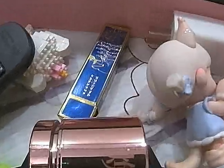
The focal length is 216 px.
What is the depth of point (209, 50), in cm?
12.1
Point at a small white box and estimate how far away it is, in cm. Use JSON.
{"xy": [209, 46], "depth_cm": 11.8}
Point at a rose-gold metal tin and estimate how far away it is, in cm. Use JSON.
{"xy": [97, 161], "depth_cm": 8.8}
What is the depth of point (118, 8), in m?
0.140
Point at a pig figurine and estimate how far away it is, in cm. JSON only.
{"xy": [185, 84], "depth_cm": 8.3}
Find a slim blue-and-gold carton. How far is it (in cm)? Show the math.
Pixel: (94, 73)
Endpoints: (81, 68), (109, 81)
Apparent size = sqrt((109 - 81)**2 + (81 - 68)**2) = 31 px
Actual size ~ 2.1 cm
Distance = focal length * actual size / apparent size = 216 * 2.1 / 31 = 14.6 cm
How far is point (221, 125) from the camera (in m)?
0.094
